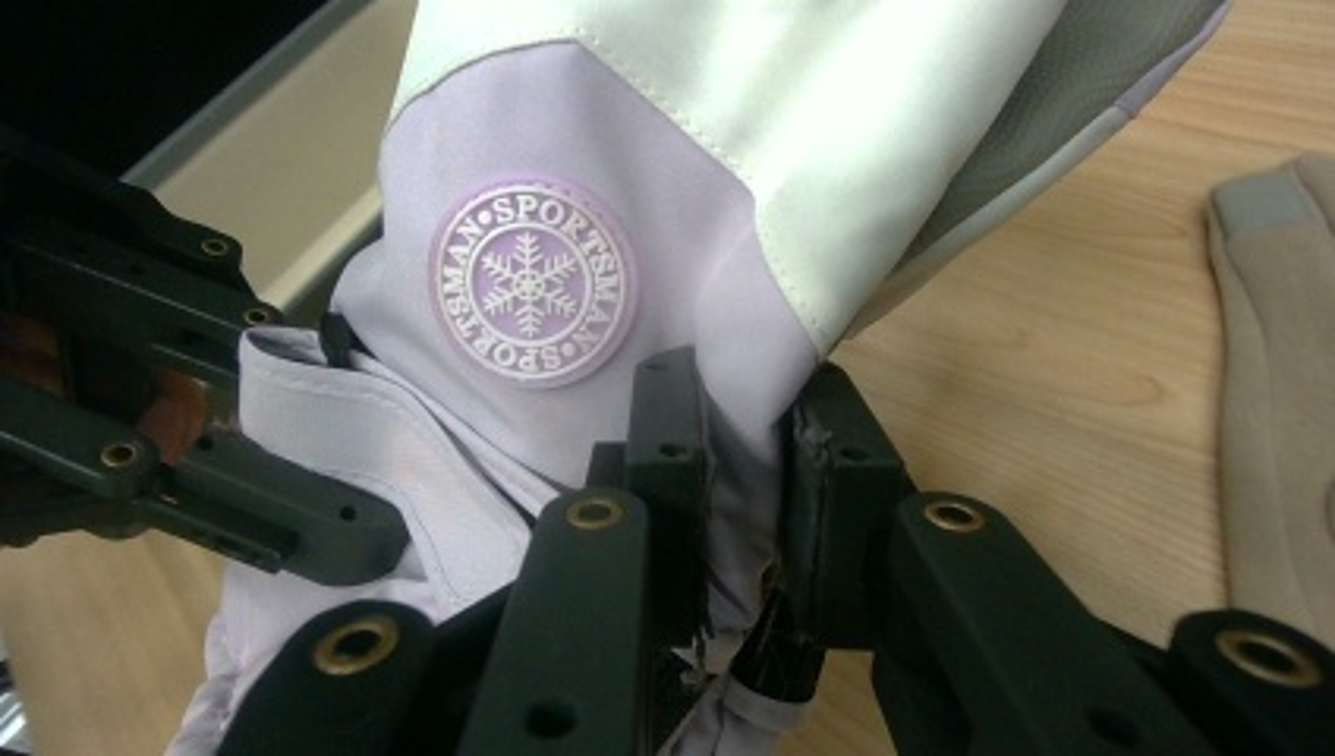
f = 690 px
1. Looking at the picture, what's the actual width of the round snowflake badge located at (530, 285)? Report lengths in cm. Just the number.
3
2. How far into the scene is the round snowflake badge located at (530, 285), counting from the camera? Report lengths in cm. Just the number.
9
